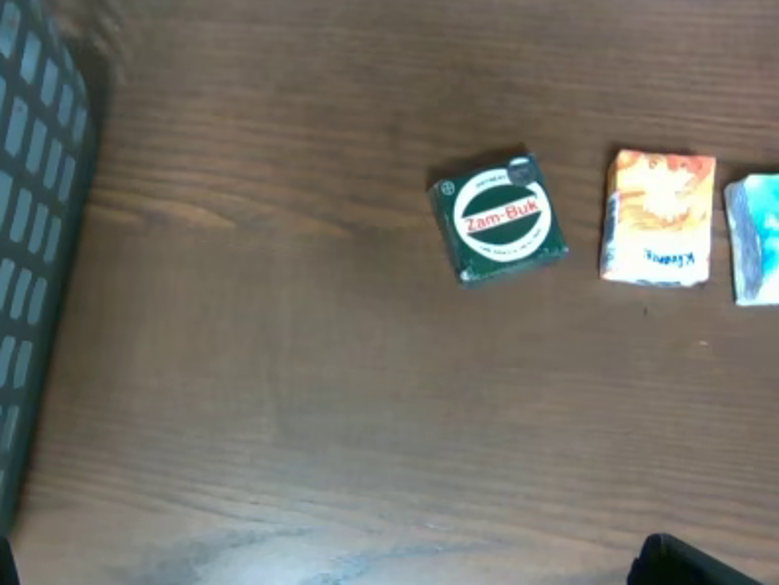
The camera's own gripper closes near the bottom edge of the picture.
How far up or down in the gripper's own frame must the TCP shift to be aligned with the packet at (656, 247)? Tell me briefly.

It's 3.6 cm down.

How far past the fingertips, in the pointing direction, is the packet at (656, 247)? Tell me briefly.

The packet at (656, 247) is 27.9 cm ahead.

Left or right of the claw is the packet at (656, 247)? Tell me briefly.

It's right for the packet at (656, 247).

